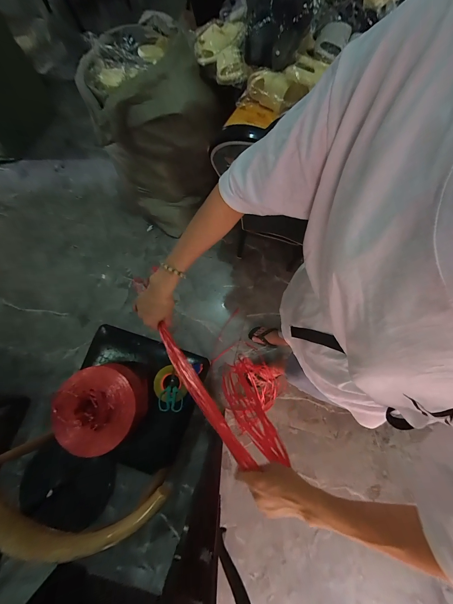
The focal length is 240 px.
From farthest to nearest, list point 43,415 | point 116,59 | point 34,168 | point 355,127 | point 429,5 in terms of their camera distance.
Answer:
point 34,168
point 43,415
point 116,59
point 355,127
point 429,5

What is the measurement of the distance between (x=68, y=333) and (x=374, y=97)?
1.54 m

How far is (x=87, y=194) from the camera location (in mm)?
1661

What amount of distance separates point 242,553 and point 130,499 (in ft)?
1.79

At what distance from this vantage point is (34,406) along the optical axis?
4.308 ft

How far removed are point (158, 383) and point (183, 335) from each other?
46.6cm

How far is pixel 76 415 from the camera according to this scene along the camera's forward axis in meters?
0.80

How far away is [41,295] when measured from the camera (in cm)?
147.9

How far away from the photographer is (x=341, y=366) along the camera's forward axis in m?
0.43

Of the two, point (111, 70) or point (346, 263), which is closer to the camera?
point (346, 263)

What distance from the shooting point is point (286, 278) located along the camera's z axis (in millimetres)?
1398

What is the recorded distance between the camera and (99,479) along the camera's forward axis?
47.86 inches

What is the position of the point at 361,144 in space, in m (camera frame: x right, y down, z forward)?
(0.123, -0.143, 0.202)

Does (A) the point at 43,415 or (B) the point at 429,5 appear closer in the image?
(B) the point at 429,5

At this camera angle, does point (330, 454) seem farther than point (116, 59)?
Yes

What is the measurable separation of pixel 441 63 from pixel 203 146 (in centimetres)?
110.7

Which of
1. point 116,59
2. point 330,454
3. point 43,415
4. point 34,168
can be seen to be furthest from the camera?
point 34,168

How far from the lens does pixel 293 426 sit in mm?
1236

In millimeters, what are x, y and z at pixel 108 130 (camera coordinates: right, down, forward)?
(-481, -710, 982)

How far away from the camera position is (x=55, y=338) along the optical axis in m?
1.34

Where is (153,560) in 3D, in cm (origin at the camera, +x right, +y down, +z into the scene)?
(-29.9, 108.2, 110.5)

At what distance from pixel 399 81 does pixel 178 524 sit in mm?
1486

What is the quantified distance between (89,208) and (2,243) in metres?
0.59
